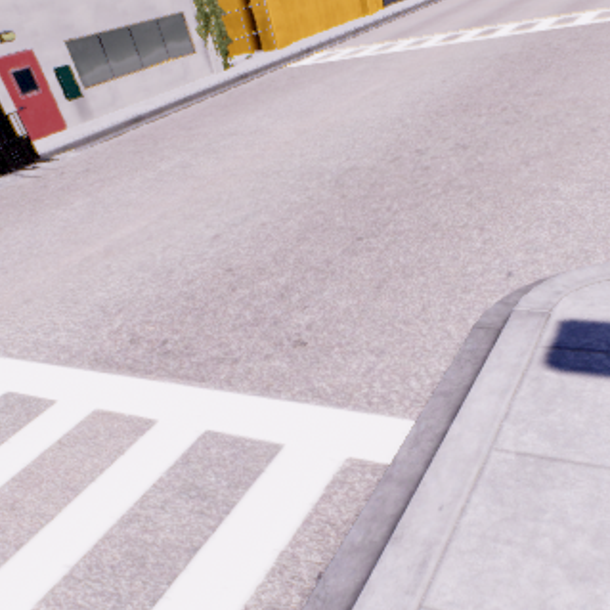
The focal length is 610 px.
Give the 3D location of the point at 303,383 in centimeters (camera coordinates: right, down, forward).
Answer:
(1, 75, 561)

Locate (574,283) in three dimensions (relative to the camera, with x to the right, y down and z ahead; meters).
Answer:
(2.48, -0.18, 5.40)

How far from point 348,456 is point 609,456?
1876 millimetres

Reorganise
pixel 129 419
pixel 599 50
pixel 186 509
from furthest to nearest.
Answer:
pixel 599 50, pixel 129 419, pixel 186 509

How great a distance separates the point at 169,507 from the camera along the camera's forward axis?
180 inches

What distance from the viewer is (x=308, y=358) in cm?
598

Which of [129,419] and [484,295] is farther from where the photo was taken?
[484,295]

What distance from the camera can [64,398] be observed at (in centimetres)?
648

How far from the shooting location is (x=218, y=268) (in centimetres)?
866

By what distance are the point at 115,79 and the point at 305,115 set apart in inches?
399

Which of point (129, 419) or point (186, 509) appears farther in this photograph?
point (129, 419)

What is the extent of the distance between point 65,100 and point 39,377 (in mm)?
17602

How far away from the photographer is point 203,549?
4106mm

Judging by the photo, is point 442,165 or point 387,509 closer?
point 387,509

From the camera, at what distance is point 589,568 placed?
2884mm

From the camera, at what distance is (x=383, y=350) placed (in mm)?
5761

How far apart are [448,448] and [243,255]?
5505 millimetres

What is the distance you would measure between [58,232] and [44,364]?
5.48 meters

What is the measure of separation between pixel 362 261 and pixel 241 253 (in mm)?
2017

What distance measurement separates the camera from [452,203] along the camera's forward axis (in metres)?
8.76

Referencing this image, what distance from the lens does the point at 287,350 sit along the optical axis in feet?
20.4

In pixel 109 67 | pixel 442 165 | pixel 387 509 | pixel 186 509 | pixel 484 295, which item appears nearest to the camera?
pixel 387 509

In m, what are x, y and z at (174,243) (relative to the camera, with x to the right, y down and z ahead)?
(-1.95, -0.88, 10.03)
